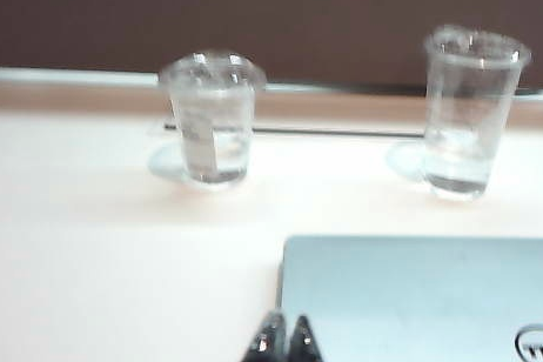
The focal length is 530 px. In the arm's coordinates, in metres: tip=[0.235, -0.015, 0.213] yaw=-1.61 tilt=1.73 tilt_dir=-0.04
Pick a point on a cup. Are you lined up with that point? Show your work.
Cup: pixel (476, 66)
Where the gripper would land if lowered vertically: below the picture
Error right in the picture: about 0.125 m
Error up in the picture: about 0.365 m
Picture right, in the arm's axes = (cos(yaw), sin(yaw)) = (cos(-1.61), sin(-1.61)) = (-0.039, -0.999)
Picture up, in the arm's axes = (-sin(yaw), cos(yaw)) = (0.999, -0.039)
Move = error right * picture right + error up * picture up = 0.125 * (-0.039, -0.999) + 0.365 * (0.999, -0.039) = (0.360, -0.139) m
New position = tip + move = (0.235, -0.015) + (0.360, -0.139) = (0.595, -0.154) m
Length of the move = sqrt(0.360^2 + (-0.139)^2) = 0.386 m
Lined up (within 0.02 m)? 0.386 >= 0.02, so no
